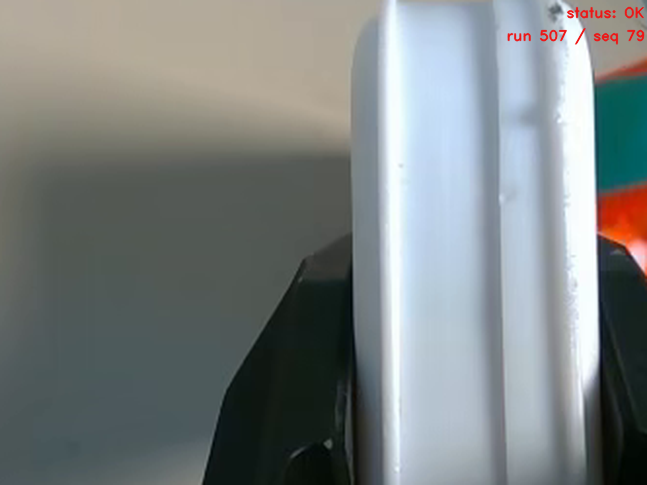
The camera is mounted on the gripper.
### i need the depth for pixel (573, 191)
0.085 metres

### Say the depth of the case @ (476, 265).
0.085 metres

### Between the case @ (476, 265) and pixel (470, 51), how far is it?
0.026 metres

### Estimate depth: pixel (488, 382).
0.083 metres

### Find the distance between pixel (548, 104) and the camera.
0.087 metres

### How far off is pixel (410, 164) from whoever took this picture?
0.089 metres

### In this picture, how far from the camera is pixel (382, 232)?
0.087 metres

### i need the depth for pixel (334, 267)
0.107 metres

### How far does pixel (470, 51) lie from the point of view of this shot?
0.092 metres

